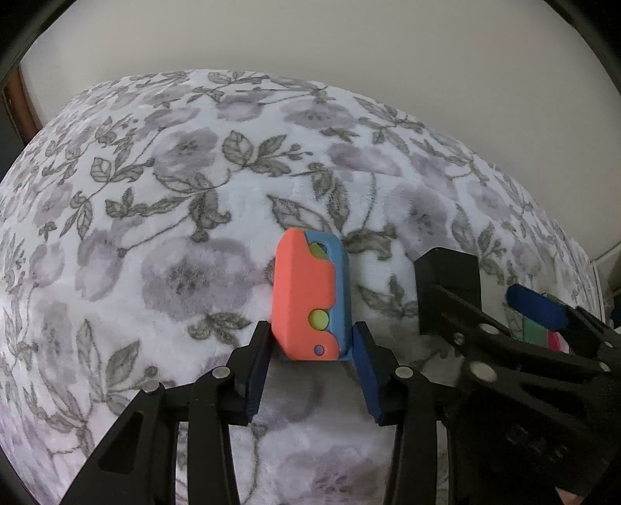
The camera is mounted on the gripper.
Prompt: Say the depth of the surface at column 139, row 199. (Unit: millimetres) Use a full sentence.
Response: The distance from the camera to the surface at column 139, row 199 is 146 millimetres.

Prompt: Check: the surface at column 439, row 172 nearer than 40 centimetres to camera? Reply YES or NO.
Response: YES

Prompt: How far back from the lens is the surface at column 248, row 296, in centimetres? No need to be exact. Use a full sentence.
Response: The distance between the lens and the surface at column 248, row 296 is 13 centimetres.

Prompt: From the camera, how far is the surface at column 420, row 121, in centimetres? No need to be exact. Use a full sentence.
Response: Looking through the camera, the surface at column 420, row 121 is about 25 centimetres away.

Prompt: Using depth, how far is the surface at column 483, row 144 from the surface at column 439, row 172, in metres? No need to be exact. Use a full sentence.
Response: Between the surface at column 483, row 144 and the surface at column 439, row 172, the distance is 0.16 metres.

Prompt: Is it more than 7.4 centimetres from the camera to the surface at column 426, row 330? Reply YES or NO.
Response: YES

